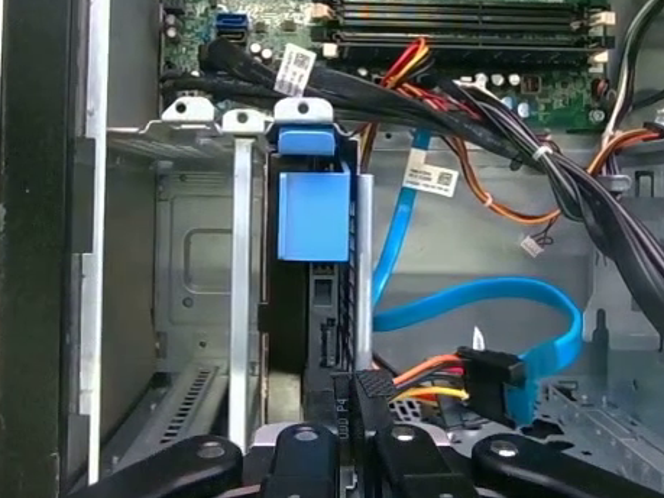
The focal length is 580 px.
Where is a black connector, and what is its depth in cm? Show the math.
Position in the image: (492, 371)
Edges: (479, 414), (495, 352)
Apparent span = √((495 − 479)² + (414 − 352)²) = 64 px
Actual span ≈ 1.5 cm
Depth = focal length × actual span / apparent span = 580 × 1.5 / 64 = 13.6 cm
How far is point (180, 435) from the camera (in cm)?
22.0
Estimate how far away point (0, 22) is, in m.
0.154
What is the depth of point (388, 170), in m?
0.322
